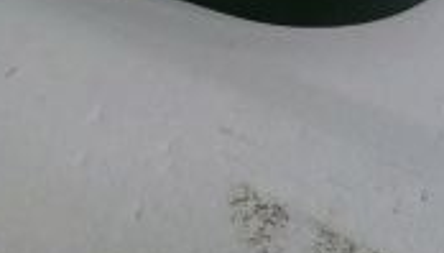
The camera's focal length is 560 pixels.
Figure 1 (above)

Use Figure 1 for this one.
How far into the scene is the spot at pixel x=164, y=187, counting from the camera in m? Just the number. 0.173
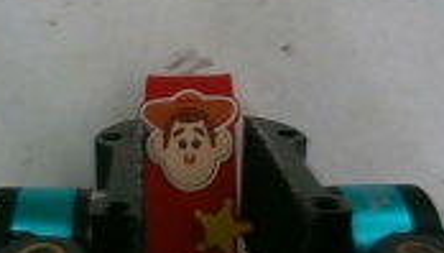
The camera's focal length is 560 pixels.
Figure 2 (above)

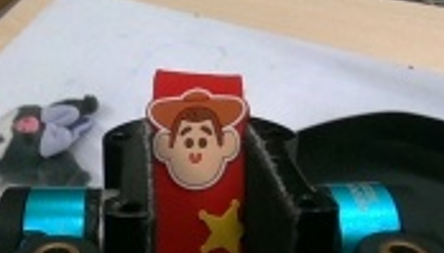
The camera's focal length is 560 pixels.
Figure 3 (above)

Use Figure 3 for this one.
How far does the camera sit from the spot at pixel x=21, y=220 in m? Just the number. 0.079
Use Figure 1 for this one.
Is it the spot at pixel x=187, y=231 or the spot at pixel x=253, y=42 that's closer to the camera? spot at pixel x=187, y=231
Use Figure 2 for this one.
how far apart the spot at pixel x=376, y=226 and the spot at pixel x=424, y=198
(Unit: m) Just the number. 0.009
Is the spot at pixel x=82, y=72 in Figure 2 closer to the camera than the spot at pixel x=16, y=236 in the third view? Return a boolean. False
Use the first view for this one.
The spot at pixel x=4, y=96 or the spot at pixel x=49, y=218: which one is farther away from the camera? spot at pixel x=4, y=96
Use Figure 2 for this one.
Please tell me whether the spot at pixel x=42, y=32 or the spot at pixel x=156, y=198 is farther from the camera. spot at pixel x=42, y=32
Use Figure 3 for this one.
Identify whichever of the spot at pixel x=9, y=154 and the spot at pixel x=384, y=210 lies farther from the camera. spot at pixel x=9, y=154
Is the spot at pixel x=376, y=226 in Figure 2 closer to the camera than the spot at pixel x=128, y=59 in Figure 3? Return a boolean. True
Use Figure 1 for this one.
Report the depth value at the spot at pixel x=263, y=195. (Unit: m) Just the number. 0.174
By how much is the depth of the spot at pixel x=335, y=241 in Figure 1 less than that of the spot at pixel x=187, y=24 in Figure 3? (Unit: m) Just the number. 0.347
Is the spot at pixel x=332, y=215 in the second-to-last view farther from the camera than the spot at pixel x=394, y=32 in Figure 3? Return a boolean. False
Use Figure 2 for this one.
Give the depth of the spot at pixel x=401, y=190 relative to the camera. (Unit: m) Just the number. 0.080
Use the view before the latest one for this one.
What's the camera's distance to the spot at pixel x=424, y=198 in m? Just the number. 0.079
